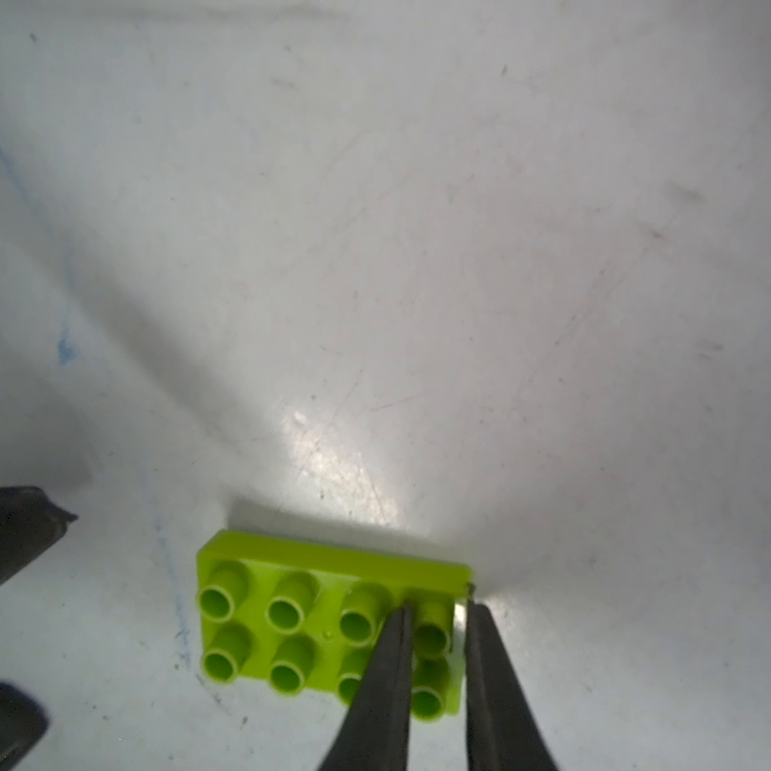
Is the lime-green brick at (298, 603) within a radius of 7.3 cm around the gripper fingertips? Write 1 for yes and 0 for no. 1
